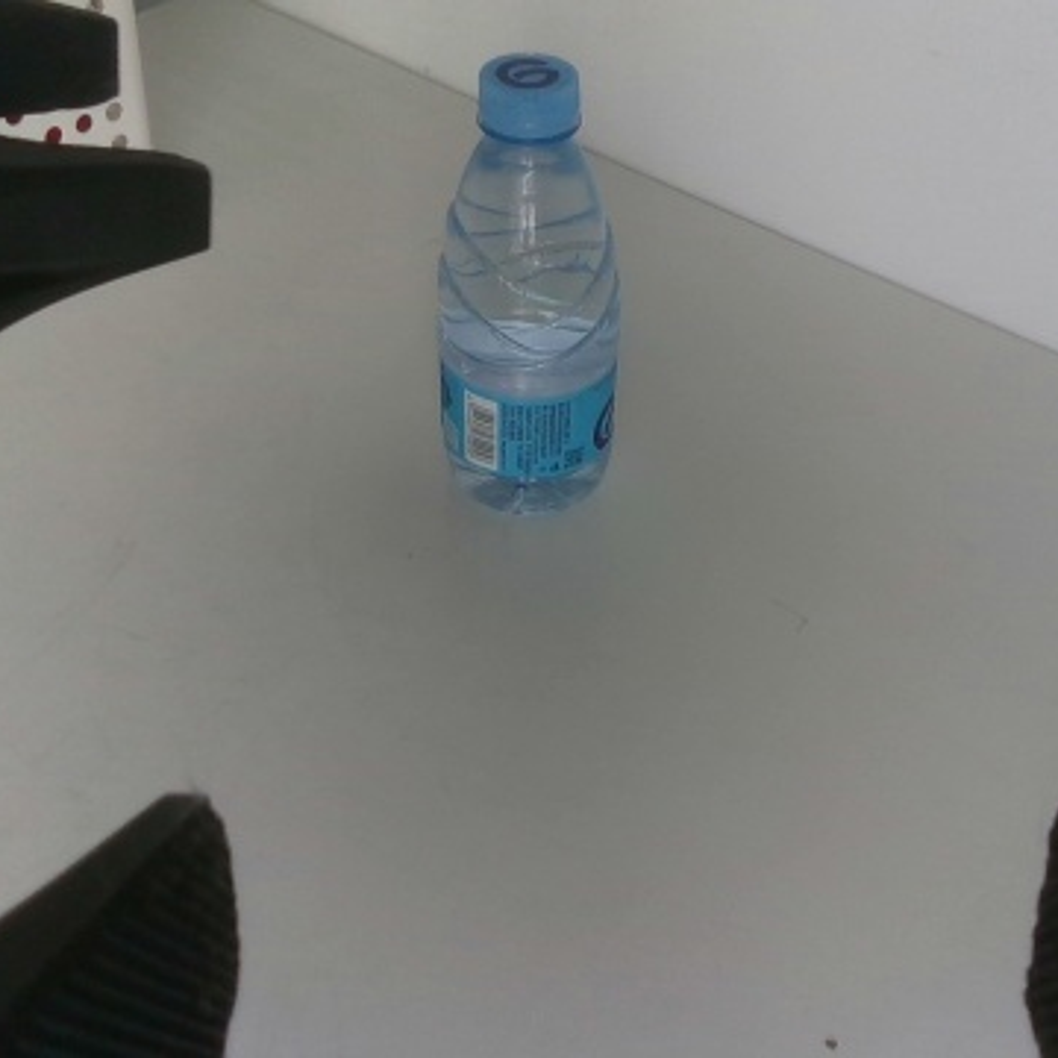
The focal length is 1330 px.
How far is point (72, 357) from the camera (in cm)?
57.8
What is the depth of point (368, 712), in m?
0.450
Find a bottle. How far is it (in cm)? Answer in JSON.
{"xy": [524, 274], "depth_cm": 44.8}
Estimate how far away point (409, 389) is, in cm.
57.4
